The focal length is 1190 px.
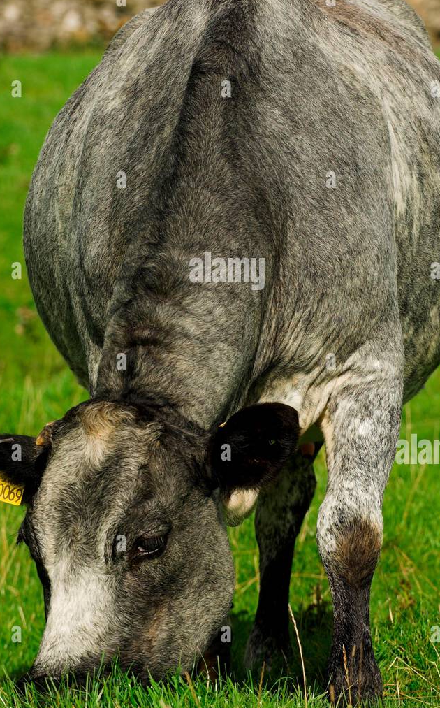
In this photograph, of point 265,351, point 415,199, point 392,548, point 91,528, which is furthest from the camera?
point 392,548

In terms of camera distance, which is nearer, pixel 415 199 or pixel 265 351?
pixel 265 351

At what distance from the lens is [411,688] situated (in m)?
5.28

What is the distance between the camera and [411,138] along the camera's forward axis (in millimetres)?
5911

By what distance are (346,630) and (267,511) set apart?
1.86 m

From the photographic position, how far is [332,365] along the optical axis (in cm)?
491

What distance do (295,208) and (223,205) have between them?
13.8 inches

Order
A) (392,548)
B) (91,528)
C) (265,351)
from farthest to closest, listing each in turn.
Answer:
1. (392,548)
2. (265,351)
3. (91,528)

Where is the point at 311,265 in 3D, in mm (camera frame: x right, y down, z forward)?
(369, -359, 4792)

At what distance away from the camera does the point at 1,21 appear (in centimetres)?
2460

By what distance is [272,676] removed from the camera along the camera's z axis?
596 centimetres

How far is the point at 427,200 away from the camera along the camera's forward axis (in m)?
5.97

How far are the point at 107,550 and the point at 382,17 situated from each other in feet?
13.5

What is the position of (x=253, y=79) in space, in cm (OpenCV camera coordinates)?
(14, -115, 495)

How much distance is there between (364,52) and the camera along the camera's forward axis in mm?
5902

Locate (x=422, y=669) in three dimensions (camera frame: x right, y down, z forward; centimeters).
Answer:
(92, 143, 547)

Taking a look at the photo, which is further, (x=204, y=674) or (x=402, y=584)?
(x=402, y=584)

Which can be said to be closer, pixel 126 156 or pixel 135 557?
pixel 135 557

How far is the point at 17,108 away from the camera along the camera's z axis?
1917 cm

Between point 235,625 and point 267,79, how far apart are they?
3.34 metres

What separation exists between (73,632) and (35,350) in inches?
348

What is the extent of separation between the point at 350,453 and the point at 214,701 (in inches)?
43.3

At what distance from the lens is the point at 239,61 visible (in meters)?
4.94
